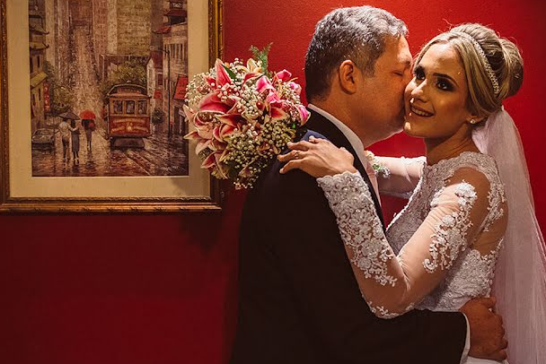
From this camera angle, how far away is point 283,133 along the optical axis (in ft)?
7.10

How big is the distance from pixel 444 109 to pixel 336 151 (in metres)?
0.42

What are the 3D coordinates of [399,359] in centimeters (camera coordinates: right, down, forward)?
(37, 52, 199)

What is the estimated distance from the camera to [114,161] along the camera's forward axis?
265 cm

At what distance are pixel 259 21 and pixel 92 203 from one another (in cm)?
99

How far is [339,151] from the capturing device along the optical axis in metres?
2.00

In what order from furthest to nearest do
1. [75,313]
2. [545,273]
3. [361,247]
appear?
[75,313] → [545,273] → [361,247]

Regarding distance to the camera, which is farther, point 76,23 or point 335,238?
point 76,23

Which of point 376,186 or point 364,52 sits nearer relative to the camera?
point 364,52

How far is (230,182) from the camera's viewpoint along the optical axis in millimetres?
2662

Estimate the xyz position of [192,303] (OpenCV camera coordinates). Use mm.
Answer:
(-331, 500, 2754)

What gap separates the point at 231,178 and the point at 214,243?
1.67ft

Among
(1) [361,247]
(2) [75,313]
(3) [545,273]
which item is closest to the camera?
(1) [361,247]

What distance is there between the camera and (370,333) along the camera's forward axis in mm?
1945

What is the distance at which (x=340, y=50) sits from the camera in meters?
2.10

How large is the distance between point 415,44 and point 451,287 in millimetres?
1032

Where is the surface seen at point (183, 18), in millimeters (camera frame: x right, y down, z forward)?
(-353, -647, 2595)

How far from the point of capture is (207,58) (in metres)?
2.61

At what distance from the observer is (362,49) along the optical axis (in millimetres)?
2093

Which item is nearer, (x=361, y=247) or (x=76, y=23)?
(x=361, y=247)

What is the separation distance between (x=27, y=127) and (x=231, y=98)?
0.95 meters

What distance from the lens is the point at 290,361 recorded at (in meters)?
2.04

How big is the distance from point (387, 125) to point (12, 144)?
1477 mm
